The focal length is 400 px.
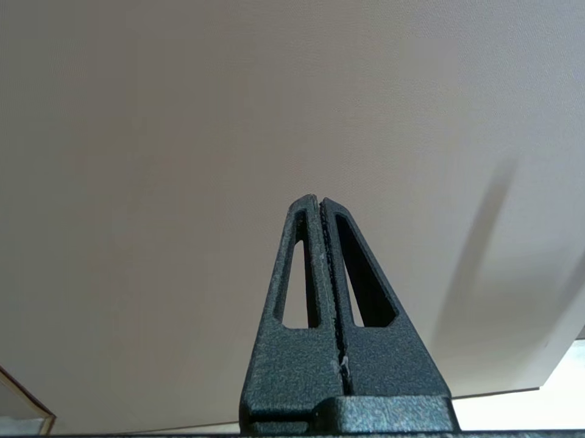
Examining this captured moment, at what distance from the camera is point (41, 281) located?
1.671 ft

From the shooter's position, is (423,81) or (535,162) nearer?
(423,81)

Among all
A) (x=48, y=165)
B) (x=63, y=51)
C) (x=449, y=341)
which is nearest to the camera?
(x=63, y=51)

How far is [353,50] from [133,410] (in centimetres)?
73.9

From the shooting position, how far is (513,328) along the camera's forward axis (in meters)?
0.634

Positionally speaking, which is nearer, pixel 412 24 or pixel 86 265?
pixel 412 24

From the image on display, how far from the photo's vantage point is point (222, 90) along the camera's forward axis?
1.185 ft

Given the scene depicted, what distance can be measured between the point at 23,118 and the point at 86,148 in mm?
60

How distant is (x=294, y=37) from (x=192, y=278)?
12.64 inches

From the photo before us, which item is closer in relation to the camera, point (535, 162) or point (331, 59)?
point (331, 59)

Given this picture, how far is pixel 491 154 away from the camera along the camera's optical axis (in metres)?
0.421

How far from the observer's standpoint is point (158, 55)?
33.8 cm

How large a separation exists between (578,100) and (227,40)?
1.108 feet

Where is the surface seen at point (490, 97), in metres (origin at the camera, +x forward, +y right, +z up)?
(0.381, 0.188, 0.115)

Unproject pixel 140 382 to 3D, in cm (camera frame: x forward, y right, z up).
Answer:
(67.7, -26.6, -28.6)

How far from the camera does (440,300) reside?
57.3 cm

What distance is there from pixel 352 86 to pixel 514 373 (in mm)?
652

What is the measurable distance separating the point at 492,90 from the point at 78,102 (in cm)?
38.5

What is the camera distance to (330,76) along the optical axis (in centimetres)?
35.9

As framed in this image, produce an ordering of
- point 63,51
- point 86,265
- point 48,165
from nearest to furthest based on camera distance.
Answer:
point 63,51 < point 48,165 < point 86,265

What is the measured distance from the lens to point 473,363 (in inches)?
27.49

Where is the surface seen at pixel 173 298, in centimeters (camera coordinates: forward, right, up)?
(54.0, -16.4, -11.0)

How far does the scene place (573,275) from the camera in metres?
0.559
